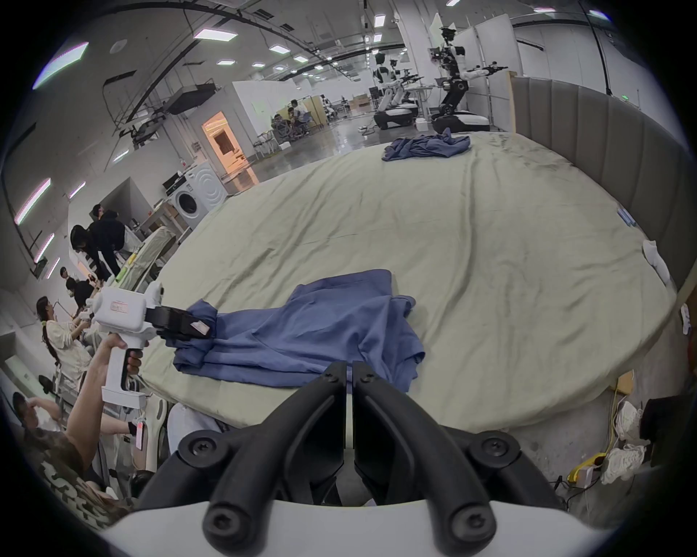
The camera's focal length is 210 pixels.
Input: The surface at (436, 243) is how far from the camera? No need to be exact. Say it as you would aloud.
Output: thirty-four centimetres
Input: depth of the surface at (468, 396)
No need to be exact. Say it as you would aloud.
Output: eighteen centimetres
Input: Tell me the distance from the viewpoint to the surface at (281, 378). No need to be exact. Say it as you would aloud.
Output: twenty-five centimetres
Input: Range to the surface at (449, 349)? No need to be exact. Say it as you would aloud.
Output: twenty-two centimetres
